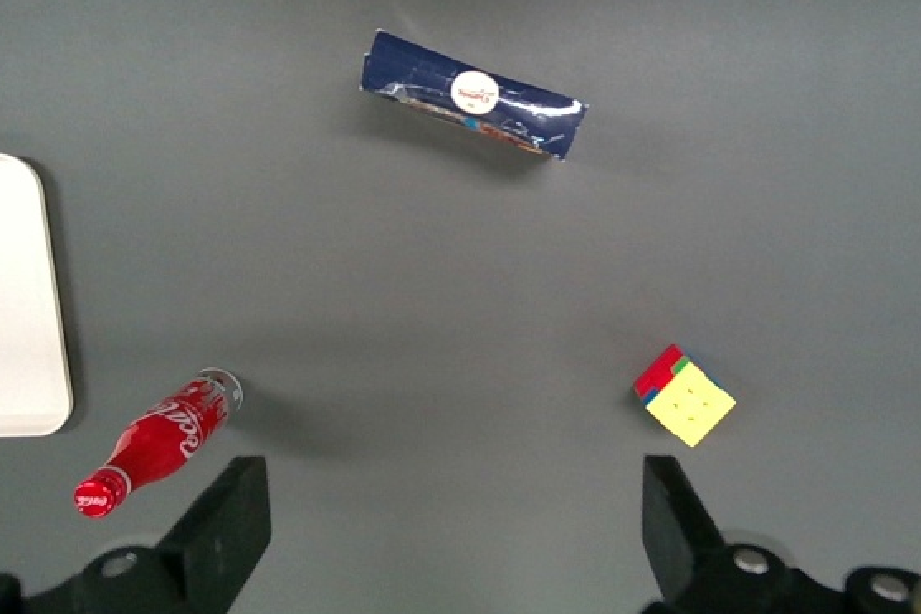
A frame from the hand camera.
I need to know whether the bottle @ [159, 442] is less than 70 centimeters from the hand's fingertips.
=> yes
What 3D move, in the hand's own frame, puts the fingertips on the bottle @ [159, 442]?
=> left by 24.4 centimeters, down by 13.6 centimeters and forward by 31.3 centimeters
